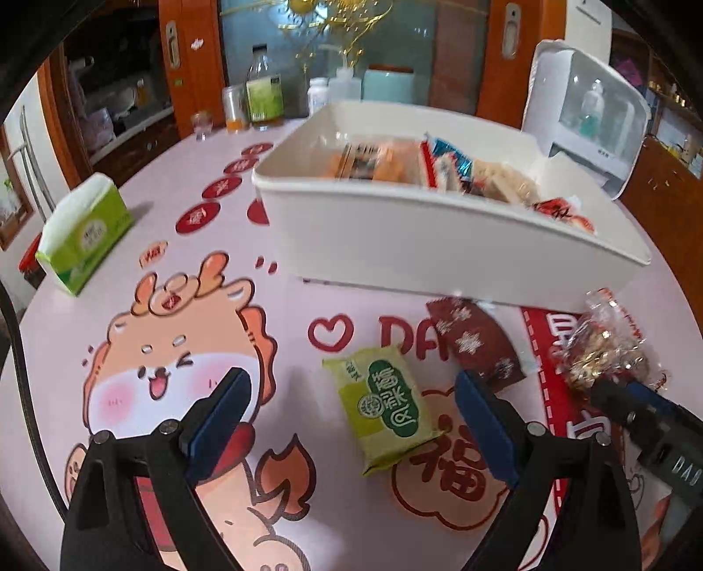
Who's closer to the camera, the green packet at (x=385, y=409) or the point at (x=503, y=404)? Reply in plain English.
In this photo, of the green packet at (x=385, y=409) and the point at (x=503, y=404), the one closer to the camera is the point at (x=503, y=404).
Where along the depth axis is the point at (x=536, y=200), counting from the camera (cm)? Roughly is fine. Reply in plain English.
Measured from the camera, the point at (x=536, y=200) is 22 centimetres away.
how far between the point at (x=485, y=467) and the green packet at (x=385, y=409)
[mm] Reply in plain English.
Going straight from the point at (x=485, y=467) to the green packet at (x=385, y=409) covers 73 millimetres.
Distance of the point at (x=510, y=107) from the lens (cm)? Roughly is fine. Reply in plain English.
The camera is separated from the point at (x=510, y=107) by 43 centimetres.
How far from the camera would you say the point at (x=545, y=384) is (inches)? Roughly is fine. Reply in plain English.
The point at (x=545, y=384) appears at a camera distance of 6 inches.
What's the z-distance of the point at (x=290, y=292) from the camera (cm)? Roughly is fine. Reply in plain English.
The point at (x=290, y=292) appears at a camera distance of 20 centimetres.
